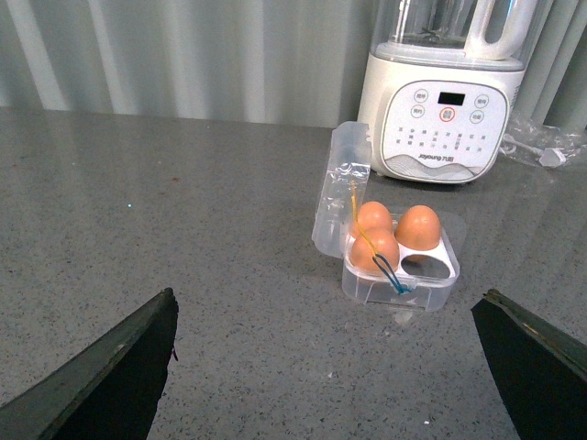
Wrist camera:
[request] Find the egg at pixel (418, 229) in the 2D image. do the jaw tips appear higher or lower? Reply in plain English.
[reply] In the 2D image, the jaw tips appear lower than the egg at pixel (418, 229).
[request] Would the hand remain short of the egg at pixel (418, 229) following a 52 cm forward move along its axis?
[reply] no
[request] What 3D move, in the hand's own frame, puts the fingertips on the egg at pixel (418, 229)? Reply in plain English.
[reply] In the end effector's own frame, reaching the egg at pixel (418, 229) takes a move of 10.8 cm to the right, 10.4 cm down and 21.5 cm forward.
